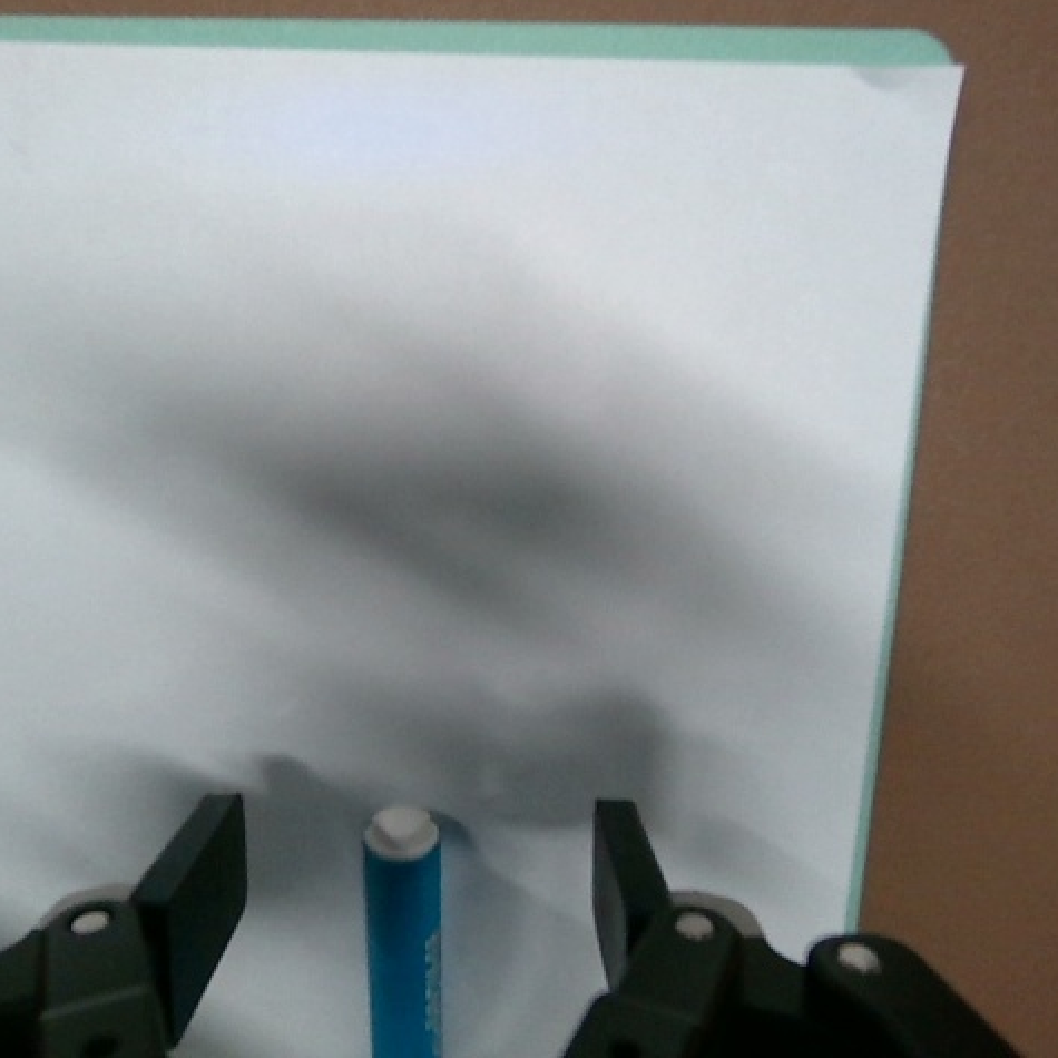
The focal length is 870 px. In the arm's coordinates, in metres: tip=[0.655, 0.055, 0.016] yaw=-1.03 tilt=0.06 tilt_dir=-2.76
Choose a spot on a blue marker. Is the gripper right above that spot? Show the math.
Blue marker: pixel (399, 840)
Spot straight below the gripper: (430, 800)
Offset right in the image ≈ -0.005 m
Offset up in the image ≈ -0.005 m
Image right, in the arm's axes = (cos(yaw), sin(yaw)) = (cos(-1.03), sin(-1.03)) = (0.515, -0.857)
Image up, in the arm's axes = (-sin(yaw), cos(yaw)) = (0.857, 0.515)
Move = offset right · image right + offset up · image up = -0.005 · (0.515, -0.857) + (-0.005) · (0.857, 0.515) = (-0.007, 0.002) m
New position = tip + move = (0.655, 0.055) + (-0.007, 0.002) = (0.648, 0.057) m
Distance to move = √((-0.007)² + 0.002²) = 0.007 m
Lined up (within 0.02 m)? 0.007 < 0.02, so yes
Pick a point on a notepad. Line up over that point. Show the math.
Notepad: pixel (330, 422)
Spot straight below the gripper: (430, 800)
Offset right in the image ≈ -0.017 m
Offset up in the image ≈ 0.078 m
Image right, in the arm's axes = (cos(yaw), sin(yaw)) = (cos(-1.03), sin(-1.03)) = (0.515, -0.857)
Image up, in the arm's axes = (-sin(yaw), cos(yaw)) = (0.857, 0.515)
Move = offset right · image right + offset up · image up = -0.017 · (0.515, -0.857) + 0.078 · (0.857, 0.515) = (0.058, 0.055) m
New position = tip + move = (0.655, 0.055) + (0.058, 0.055) = (0.713, 0.110) m
Distance to move = √(0.058² + 0.055²) = 0.080 m
Lined up before moving (within 0.02 m)? 0.080 ≥ 0.02, so no
